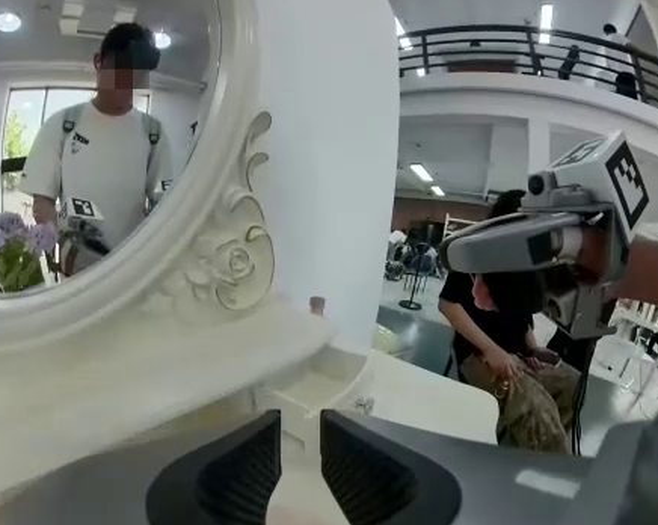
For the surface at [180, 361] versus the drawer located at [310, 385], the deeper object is the drawer located at [310, 385].
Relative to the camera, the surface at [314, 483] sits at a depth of 17 cm.
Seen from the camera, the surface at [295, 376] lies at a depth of 31 cm.
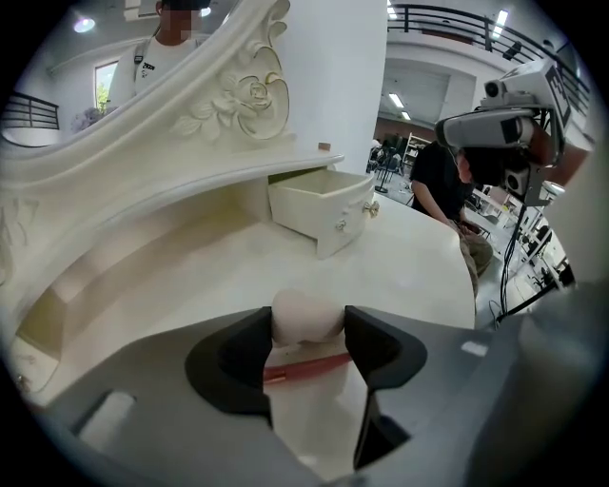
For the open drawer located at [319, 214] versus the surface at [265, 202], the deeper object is the surface at [265, 202].
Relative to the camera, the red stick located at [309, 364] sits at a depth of 9 cm.
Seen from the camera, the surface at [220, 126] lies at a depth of 17 cm.
